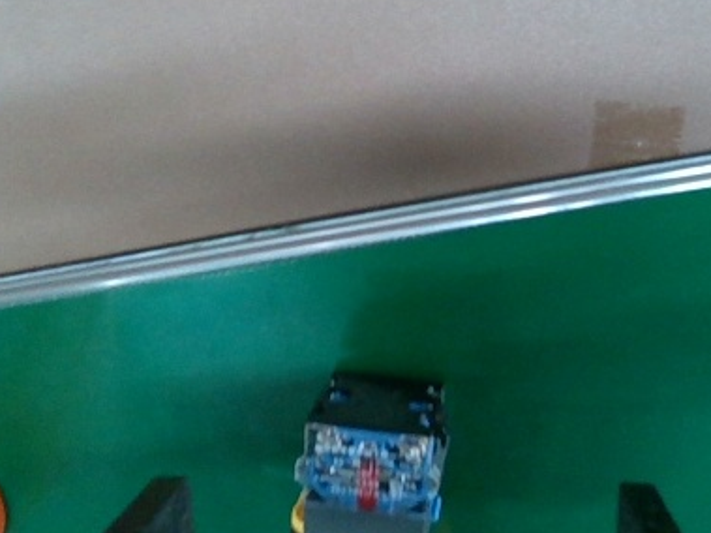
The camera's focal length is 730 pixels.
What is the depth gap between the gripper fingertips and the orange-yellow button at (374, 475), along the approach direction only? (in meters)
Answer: About 0.019 metres
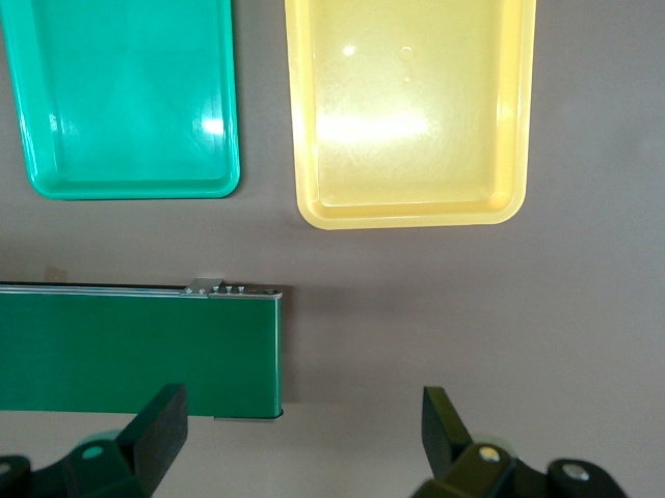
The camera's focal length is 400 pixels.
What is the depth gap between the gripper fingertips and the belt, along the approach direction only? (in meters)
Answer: About 0.295 metres
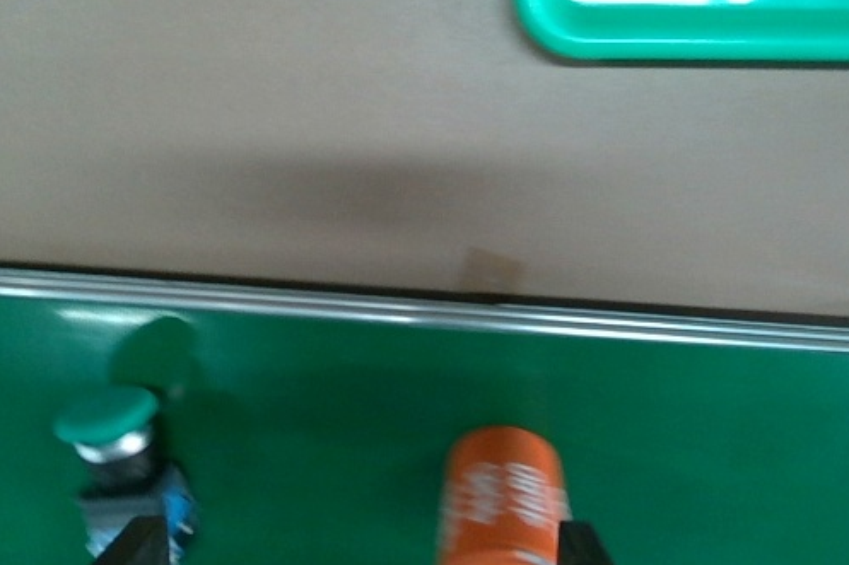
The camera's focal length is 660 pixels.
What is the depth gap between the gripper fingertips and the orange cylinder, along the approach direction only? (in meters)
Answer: About 0.041 metres
